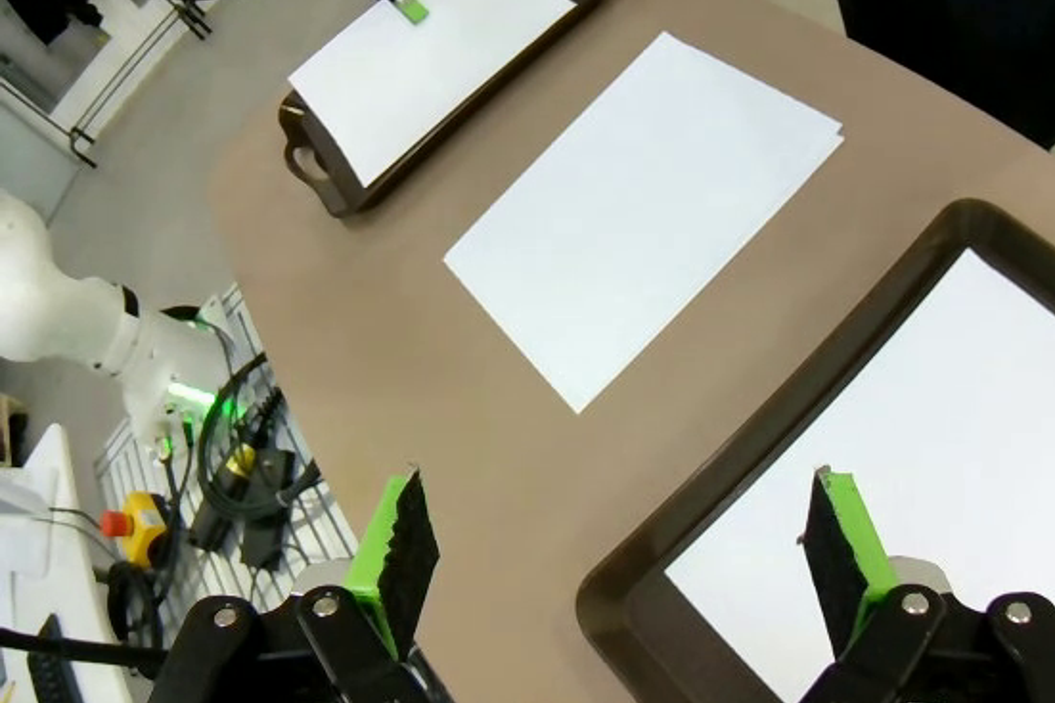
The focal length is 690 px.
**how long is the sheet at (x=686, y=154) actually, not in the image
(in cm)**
30.2 centimeters or so.

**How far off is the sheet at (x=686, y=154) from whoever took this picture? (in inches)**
Maybe 22.3 inches.

